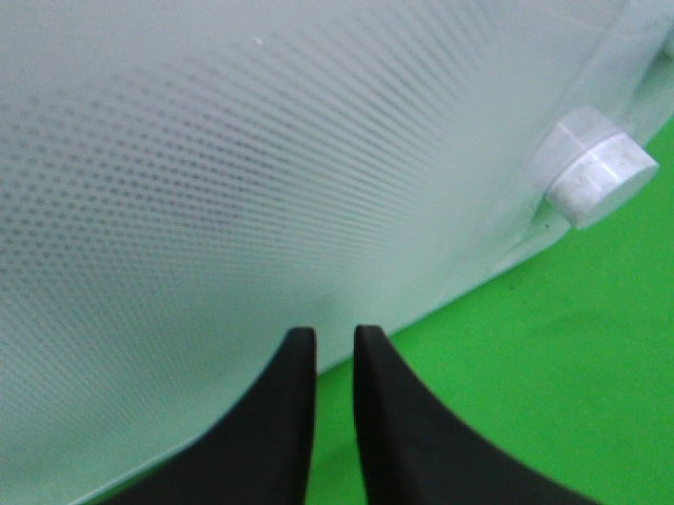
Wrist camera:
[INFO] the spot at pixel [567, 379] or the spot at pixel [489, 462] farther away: The spot at pixel [567, 379].
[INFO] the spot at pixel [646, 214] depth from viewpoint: 341 mm.
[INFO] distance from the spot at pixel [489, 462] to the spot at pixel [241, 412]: 37 mm.
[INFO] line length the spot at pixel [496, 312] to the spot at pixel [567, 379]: 48 mm.
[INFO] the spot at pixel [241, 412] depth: 81 mm.
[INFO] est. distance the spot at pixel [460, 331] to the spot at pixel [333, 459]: 95 mm.
